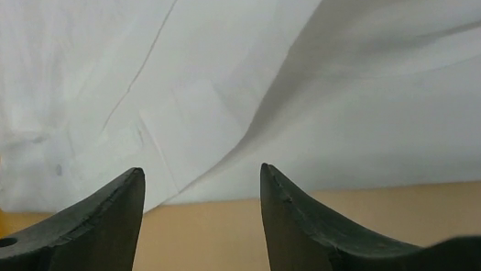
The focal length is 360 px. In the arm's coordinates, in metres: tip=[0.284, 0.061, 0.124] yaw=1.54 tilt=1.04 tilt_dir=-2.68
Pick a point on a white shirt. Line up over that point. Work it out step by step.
White shirt: pixel (194, 22)
Going straight down, the gripper lands at: (300, 156)
Offset right in the picture ≈ -0.074 m
Offset up in the picture ≈ 0.091 m
Picture right, in the arm's axes = (cos(yaw), sin(yaw)) = (cos(1.54), sin(1.54)) = (0.031, 1.000)
Picture up, in the arm's axes = (-sin(yaw), cos(yaw)) = (-1.000, 0.031)
Move = offset right × picture right + offset up × picture up = -0.074 × (0.031, 1.000) + 0.091 × (-1.000, 0.031) = (-0.093, -0.071) m
Target = tip + move = (0.284, 0.061) + (-0.093, -0.071) = (0.191, -0.010) m
Distance to move = √((-0.093)² + (-0.071)²) = 0.117 m
Lined up already (within 0.02 m)? 0.117 ≥ 0.02, so no
